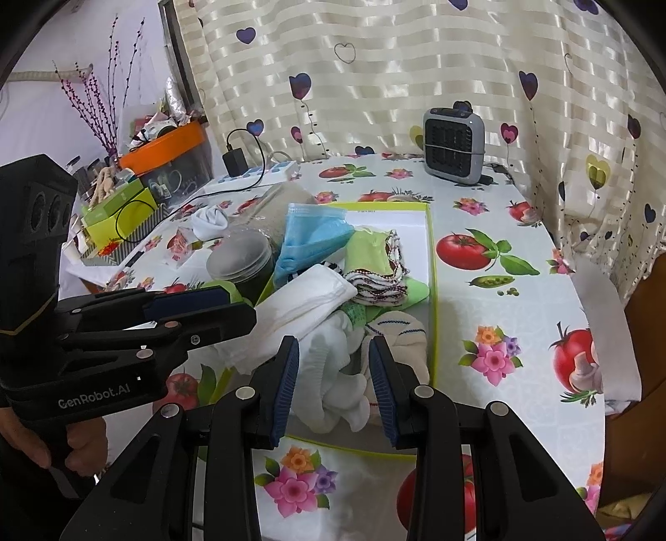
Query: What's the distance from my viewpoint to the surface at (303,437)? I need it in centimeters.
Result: approx. 16.1 cm
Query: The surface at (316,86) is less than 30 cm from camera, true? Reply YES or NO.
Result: NO
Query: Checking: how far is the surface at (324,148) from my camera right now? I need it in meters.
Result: approx. 0.587 m
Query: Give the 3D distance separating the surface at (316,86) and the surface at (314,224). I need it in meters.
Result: approx. 0.441 m
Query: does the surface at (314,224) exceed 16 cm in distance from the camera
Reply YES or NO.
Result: YES
